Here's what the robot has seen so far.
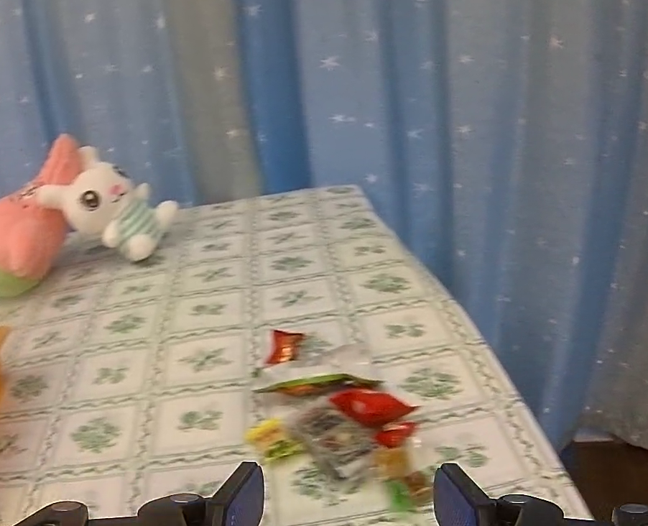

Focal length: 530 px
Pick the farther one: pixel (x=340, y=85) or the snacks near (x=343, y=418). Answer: pixel (x=340, y=85)
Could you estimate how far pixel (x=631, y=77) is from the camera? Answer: 833 mm
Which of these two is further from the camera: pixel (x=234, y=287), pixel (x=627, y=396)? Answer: pixel (x=627, y=396)
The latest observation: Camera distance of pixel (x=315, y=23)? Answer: 867 mm
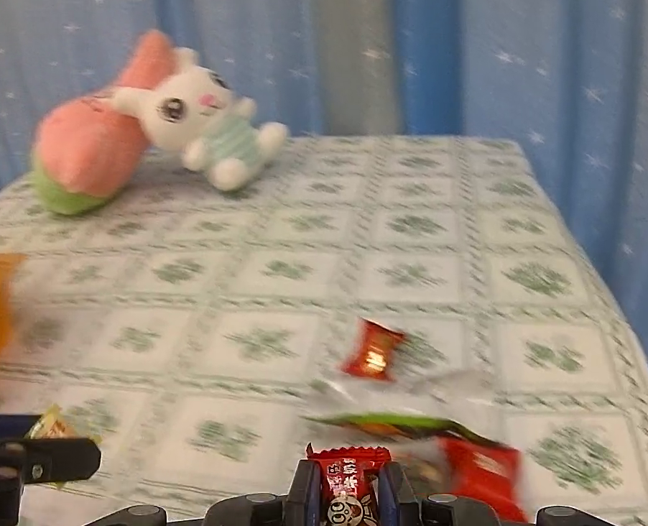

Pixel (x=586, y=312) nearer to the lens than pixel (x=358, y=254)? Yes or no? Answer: yes
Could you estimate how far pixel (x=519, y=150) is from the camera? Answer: 678 mm
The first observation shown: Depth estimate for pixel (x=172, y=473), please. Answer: 388 mm
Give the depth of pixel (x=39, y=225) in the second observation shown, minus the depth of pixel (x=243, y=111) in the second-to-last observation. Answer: -261 mm
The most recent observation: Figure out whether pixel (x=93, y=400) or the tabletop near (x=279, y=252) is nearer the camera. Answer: pixel (x=93, y=400)
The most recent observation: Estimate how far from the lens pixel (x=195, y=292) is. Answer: 434 mm
